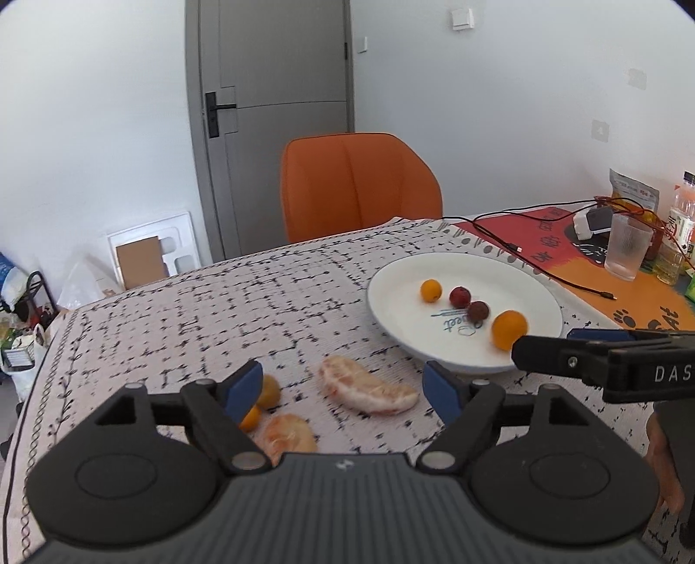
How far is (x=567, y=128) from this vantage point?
66.6cm

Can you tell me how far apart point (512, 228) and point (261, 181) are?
133.6 centimetres

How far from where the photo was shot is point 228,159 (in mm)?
1456

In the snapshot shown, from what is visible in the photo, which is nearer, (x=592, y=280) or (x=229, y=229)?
(x=592, y=280)

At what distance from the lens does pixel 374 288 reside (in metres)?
0.330

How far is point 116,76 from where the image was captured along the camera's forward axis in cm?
98.1

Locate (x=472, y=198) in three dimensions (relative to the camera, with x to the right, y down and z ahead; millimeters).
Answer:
(476, -342, 1110)

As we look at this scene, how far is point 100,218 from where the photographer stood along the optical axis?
4.116 ft

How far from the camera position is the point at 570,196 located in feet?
2.429

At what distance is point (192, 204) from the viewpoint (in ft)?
4.824

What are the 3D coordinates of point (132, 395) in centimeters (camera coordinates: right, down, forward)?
(-6.3, 3.2, 7.8)

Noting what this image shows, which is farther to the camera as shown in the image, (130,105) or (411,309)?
(130,105)

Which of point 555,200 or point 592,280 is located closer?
point 592,280

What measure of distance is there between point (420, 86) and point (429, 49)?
0.177m

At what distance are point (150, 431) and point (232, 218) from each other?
168.1 cm

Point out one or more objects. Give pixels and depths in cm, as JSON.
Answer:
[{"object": "red-and-orange table mat", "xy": [543, 226], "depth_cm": 61.9}, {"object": "round white ceramic plate", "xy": [400, 278], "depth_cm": 36.6}]

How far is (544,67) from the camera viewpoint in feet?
2.100

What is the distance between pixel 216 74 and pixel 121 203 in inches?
30.82
